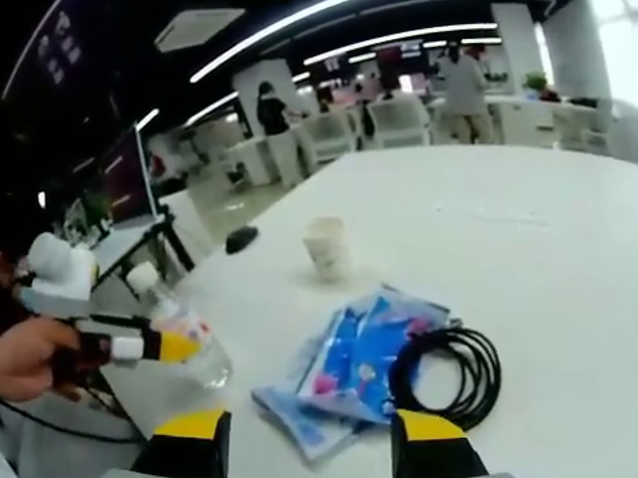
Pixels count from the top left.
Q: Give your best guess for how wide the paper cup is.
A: 5.4 centimetres
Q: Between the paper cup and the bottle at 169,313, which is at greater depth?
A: the paper cup
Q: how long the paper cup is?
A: 9.8 centimetres
